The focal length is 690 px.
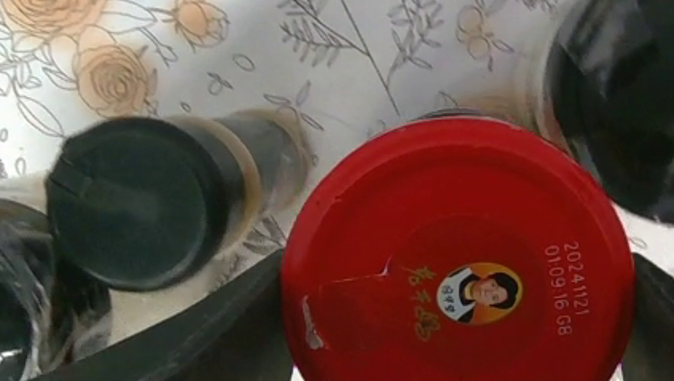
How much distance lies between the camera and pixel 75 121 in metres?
0.276

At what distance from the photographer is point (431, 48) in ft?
0.817

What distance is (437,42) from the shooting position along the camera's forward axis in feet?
0.814

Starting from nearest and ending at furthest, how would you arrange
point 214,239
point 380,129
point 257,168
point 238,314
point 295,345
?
point 238,314, point 295,345, point 214,239, point 257,168, point 380,129

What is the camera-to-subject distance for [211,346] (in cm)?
9.8

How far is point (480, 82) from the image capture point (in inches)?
9.74

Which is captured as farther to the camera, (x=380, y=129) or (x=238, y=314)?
(x=380, y=129)

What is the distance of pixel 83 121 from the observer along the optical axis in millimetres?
275

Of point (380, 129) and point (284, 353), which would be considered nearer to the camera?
point (284, 353)

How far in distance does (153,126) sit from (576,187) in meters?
0.095

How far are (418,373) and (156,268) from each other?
0.069m

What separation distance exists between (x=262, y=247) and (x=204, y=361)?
0.572 ft

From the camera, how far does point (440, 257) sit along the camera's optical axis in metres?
0.122

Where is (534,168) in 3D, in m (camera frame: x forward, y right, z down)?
(0.117, 0.035, -0.004)

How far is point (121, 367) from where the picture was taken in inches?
3.56

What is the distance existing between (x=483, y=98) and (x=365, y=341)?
145mm

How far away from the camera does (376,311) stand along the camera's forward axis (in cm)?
12.5

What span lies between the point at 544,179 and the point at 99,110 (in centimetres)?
20.0

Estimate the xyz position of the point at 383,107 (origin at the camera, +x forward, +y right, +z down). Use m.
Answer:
(0.255, 0.018, -0.031)

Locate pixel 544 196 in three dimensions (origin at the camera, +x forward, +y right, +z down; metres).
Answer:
(0.117, 0.037, 0.001)

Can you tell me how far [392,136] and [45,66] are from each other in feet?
0.636

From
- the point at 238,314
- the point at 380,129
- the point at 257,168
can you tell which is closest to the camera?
the point at 238,314
